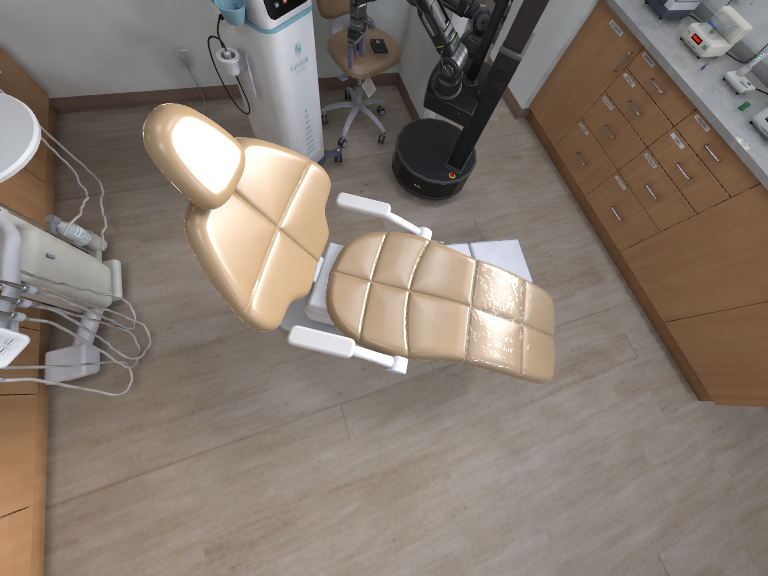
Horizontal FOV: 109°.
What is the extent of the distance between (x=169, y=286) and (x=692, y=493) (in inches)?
131.53

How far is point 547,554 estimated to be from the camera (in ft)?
4.74

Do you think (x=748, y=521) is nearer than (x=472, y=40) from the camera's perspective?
No

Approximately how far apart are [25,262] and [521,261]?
242.4cm

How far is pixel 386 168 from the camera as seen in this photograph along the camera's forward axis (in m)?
2.15

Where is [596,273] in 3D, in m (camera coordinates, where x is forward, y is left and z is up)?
(2.096, -1.610, 0.110)

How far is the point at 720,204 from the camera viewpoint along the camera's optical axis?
1.50m

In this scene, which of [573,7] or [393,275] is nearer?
[393,275]

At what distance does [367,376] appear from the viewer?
1.61m

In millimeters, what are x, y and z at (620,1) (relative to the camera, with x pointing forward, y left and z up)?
(1695, -1450, 1756)

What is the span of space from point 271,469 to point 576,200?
2.88 meters

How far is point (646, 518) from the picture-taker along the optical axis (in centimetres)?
157.0

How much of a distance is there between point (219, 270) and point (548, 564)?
2086mm

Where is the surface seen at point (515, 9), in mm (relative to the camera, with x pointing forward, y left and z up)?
(2282, -1085, 2298)

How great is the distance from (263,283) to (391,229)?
119.4 centimetres

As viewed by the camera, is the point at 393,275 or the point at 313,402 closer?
the point at 393,275

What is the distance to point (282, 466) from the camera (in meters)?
1.41

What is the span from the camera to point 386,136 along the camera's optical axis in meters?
2.26

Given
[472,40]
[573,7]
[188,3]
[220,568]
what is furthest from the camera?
[573,7]

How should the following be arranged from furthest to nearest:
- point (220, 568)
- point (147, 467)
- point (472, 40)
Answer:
1. point (472, 40)
2. point (147, 467)
3. point (220, 568)

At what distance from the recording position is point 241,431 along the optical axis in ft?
4.71

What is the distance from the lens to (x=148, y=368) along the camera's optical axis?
1470mm

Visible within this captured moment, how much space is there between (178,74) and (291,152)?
1.71 meters
